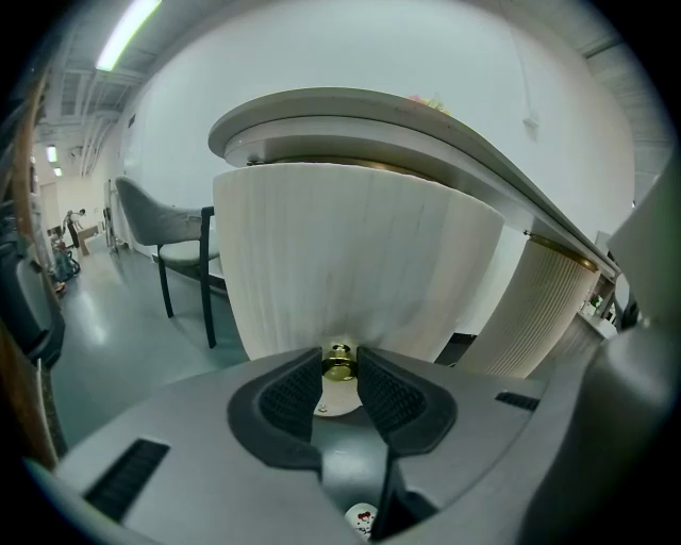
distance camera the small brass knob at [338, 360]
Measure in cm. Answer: 10.5cm
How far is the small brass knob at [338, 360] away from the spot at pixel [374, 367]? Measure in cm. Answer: 2.6cm
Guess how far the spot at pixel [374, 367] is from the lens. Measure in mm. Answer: 91mm
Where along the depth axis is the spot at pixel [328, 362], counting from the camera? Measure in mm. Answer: 106mm
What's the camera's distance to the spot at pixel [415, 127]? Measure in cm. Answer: 8.7cm
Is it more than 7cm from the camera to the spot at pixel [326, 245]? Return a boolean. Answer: true
